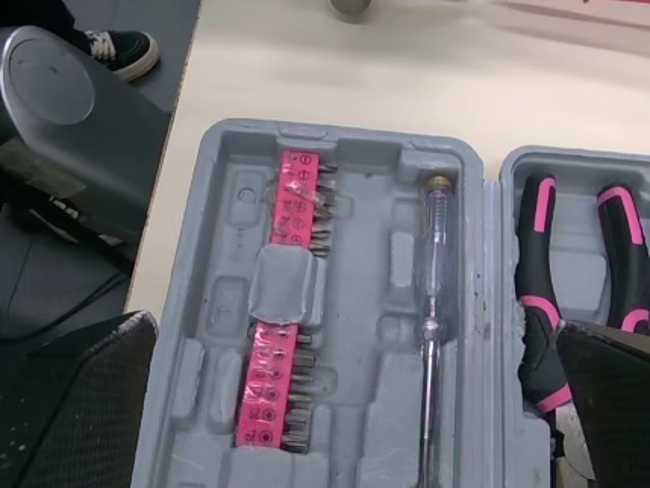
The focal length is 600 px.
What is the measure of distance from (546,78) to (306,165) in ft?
0.441

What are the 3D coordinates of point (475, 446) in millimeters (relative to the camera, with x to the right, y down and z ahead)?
(52, 71, 201)

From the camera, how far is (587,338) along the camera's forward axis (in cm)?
9.0

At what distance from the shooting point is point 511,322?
0.223 m

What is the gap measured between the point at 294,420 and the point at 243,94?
16.6cm

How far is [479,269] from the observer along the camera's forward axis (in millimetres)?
230

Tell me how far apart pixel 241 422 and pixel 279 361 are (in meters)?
0.026

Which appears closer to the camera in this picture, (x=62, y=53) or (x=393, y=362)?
(x=393, y=362)

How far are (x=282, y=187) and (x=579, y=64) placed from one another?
169 mm

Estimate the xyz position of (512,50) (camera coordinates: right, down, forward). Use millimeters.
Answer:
(96, -98, 308)

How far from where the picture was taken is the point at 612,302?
9.09 inches

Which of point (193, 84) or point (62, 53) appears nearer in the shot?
point (193, 84)

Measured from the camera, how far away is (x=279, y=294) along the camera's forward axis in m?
0.227

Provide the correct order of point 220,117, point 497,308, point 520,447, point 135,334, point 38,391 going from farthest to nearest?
1. point 220,117
2. point 497,308
3. point 520,447
4. point 135,334
5. point 38,391

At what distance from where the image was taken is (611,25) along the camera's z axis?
1.037ft

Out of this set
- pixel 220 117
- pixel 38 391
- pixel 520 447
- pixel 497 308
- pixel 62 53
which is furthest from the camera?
pixel 62 53

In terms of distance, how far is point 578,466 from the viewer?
0.203 meters

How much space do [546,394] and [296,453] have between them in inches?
3.69

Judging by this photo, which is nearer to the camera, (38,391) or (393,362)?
(38,391)

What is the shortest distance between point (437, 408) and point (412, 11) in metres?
0.213

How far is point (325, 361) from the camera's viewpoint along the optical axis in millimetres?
223

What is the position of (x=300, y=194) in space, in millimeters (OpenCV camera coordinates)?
(-10, -20, 250)

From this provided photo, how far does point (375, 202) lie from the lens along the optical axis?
10.12 inches
